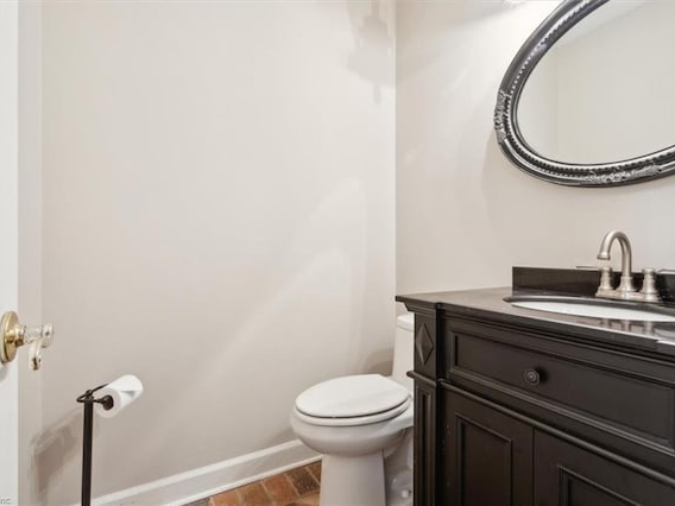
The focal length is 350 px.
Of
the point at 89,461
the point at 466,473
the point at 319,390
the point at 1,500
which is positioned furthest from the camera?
the point at 319,390

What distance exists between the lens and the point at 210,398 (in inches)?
61.1

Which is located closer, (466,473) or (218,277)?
(466,473)

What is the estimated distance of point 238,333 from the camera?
1.61 metres

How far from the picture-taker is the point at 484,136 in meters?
1.49

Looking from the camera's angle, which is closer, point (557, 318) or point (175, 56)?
point (557, 318)

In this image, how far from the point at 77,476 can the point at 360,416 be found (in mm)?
1080

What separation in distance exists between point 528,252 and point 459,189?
44cm

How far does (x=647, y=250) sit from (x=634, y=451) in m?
0.69

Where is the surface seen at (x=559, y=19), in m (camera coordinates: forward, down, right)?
(1.19, -0.80, 0.76)

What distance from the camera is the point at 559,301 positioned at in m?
1.05

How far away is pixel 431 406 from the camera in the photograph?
0.95m

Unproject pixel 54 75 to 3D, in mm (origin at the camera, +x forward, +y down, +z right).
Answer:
(1281, -625, -995)

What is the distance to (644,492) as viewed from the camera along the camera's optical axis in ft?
1.83

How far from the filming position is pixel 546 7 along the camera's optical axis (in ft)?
4.14

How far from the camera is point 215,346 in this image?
1.56m

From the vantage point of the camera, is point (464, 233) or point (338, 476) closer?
point (338, 476)

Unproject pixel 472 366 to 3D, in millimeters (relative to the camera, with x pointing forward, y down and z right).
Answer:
(869, 283, 337)

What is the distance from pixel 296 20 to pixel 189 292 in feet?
4.52

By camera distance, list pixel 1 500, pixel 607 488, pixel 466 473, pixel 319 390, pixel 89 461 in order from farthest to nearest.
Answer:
pixel 319 390
pixel 89 461
pixel 466 473
pixel 607 488
pixel 1 500

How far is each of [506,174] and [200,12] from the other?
1.45m

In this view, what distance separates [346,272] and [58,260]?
1191 mm

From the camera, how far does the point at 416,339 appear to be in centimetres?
102
